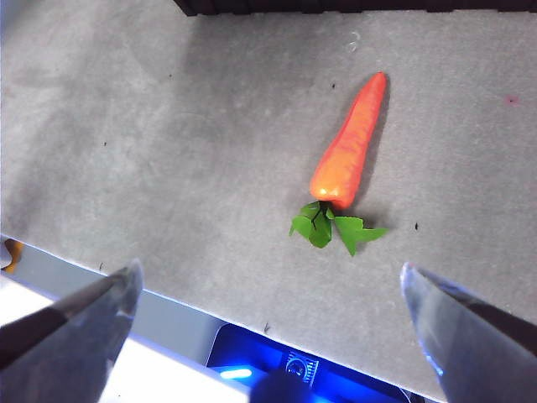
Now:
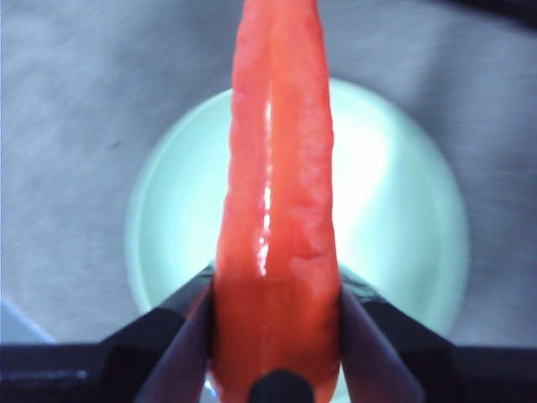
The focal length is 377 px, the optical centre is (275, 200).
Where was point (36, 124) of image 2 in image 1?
[60, 146]
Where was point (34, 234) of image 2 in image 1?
[66, 208]
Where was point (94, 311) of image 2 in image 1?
[106, 238]
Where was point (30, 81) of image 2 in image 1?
[53, 123]
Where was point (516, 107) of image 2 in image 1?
[313, 54]
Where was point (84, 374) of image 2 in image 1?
on the gripper
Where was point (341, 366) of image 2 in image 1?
on the gripper
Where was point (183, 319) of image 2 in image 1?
on the gripper
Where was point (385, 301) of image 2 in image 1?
on the gripper
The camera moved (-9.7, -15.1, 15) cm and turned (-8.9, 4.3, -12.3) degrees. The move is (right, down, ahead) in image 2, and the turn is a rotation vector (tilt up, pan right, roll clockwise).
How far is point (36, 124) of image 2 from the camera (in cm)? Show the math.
Match in image 1: (60, 146)
Lens distortion: small
Without the rotation = (60, 146) rotated by (8.9, -4.3, 12.3) degrees = (35, 28)
Shift in y = 28 − 124 = -96 px
Pixels from centre = 28 − 200 = -172 px
Depth = (focal length × move down − pixels from centre × move ahead) ÷ shift = (377 × (-15.1) − (-172) × 15) ÷ (-96) = (-5692.7 − (-2580)) ÷ (-96) = -3112.7 ÷ (-96) = 32.4 cm
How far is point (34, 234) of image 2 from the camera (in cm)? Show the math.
Match in image 1: (66, 208)
Lens distortion: small
Without the rotation = (66, 208) rotated by (8.9, -4.3, 12.3) degrees = (33, 97)
Shift in y = 97 − 234 = -137 px
Pixels from centre = 97 − 200 = -103 px
Depth = (focal length × move down − pixels from centre × move ahead) ÷ shift = (377 × (-15.1) − (-103) × 15) ÷ (-137) = (-5692.7 − (-1545)) ÷ (-137) = -4147.7 ÷ (-137) = 30.3 cm
